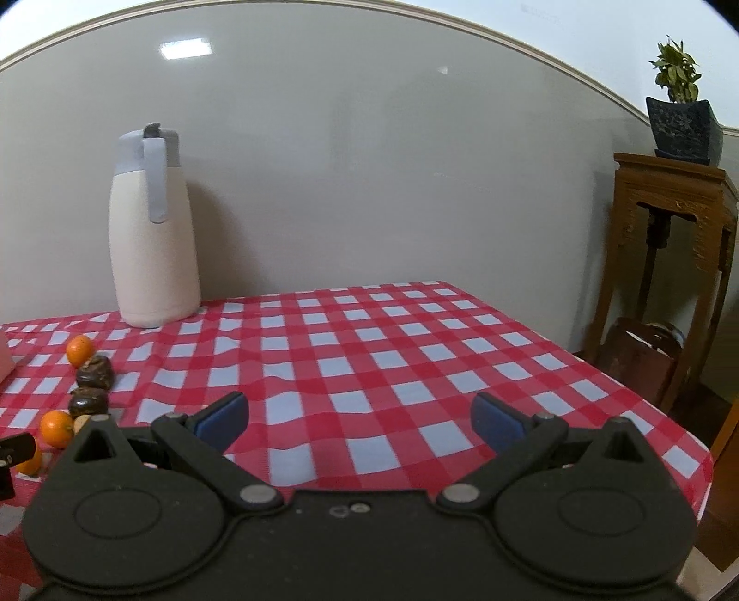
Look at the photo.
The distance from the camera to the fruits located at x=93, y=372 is 25 cm.
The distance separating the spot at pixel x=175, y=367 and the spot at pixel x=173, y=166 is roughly 26 cm.
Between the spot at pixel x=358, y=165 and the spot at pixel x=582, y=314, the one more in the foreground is the spot at pixel x=358, y=165.
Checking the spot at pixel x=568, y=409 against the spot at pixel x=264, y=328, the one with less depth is the spot at pixel x=568, y=409.
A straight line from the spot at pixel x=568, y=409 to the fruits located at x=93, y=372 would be 43 cm long.
